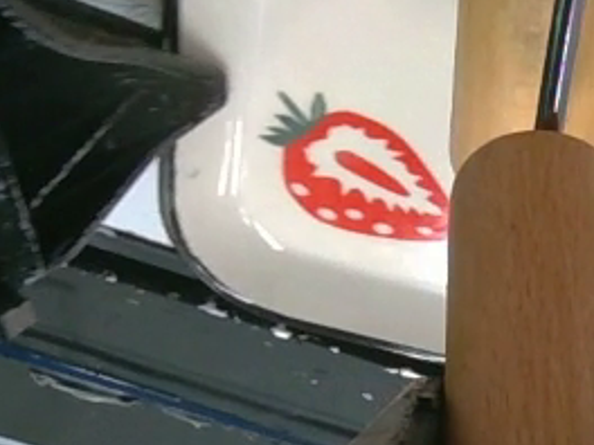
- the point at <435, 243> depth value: 32.4 centimeters
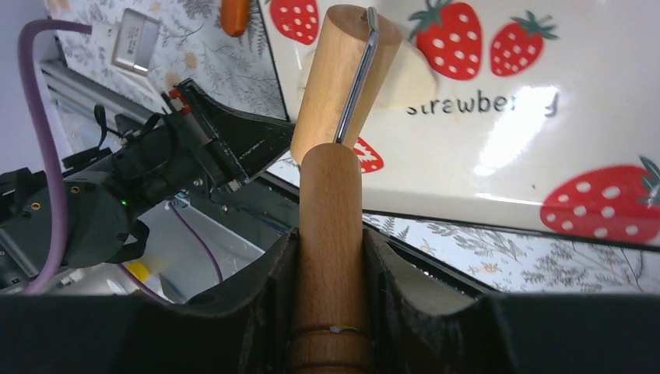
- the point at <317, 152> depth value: 14.7 centimeters
